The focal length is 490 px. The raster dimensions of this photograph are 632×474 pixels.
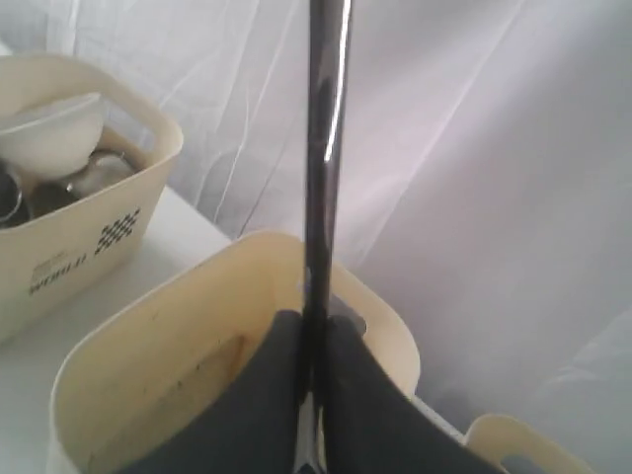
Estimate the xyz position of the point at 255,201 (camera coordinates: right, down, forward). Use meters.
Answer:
(-0.083, -0.020, 0.678)

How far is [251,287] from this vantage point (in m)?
0.473

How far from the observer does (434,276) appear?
1.866 ft

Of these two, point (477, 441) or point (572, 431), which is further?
point (572, 431)

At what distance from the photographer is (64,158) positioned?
0.462m

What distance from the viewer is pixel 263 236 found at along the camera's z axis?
44.3 cm

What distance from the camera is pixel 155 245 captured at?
577 mm

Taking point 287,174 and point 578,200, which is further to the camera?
point 287,174

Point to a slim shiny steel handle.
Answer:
(323,148)

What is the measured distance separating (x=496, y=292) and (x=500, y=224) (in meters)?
0.083

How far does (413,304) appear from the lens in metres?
0.598

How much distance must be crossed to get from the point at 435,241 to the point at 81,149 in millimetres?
381

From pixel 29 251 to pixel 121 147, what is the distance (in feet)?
0.651

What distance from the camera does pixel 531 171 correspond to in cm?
47.1

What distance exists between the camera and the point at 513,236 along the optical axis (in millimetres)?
505

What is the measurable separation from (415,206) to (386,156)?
0.215 ft

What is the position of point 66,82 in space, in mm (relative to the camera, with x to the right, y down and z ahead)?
(-255, -137, 506)
